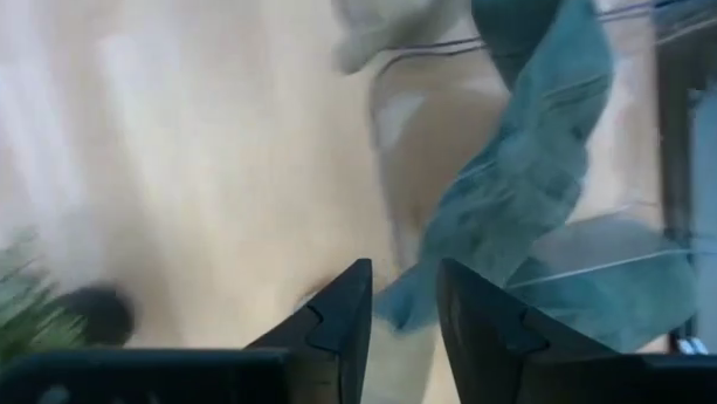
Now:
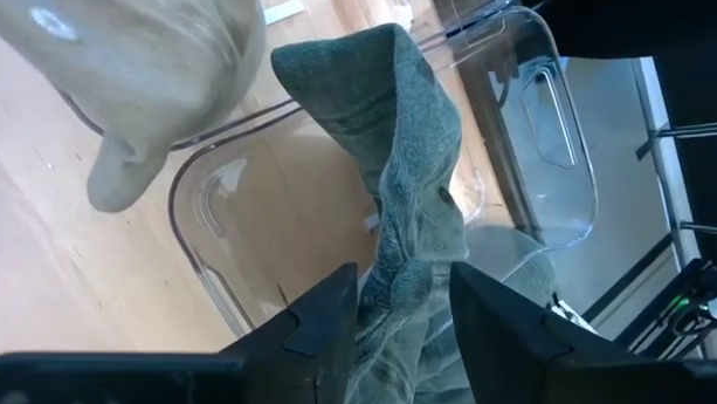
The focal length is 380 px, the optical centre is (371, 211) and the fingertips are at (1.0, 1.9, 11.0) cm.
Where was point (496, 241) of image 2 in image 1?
[633, 233]
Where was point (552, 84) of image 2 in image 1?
out of view
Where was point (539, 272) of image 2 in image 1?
[672, 279]
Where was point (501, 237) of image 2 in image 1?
[638, 232]
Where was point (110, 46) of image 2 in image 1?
out of view
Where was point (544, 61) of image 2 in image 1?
out of view
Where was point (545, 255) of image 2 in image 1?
[686, 261]
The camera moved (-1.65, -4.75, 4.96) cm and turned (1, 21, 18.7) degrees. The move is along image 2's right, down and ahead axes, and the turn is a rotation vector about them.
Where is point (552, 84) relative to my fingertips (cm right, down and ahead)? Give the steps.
Same point in image 1: out of view, so can't triangulate
Depth by eye ~ 27.8 cm
Right of the camera ~ 13.4 cm
Down from the camera ~ -9.3 cm
Offset = (right, down, depth) - fingertips = (13.4, -9.3, 27.8) - (1.0, 1.9, 11.0) = (12.4, -11.2, 16.8) cm
Is that point where the fingertips would close? no
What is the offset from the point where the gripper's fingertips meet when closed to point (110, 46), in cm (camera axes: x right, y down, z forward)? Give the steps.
Same point in image 1: out of view, so can't triangulate
Depth by eye ~ 9.9 cm
Right of the camera ~ -6.9 cm
Down from the camera ~ -4.4 cm
Offset = (right, down, depth) - fingertips = (-6.9, -4.4, 9.9) - (1.0, 1.9, 11.0) = (-7.9, -6.3, -1.1) cm
Is that point where the fingertips would close? no
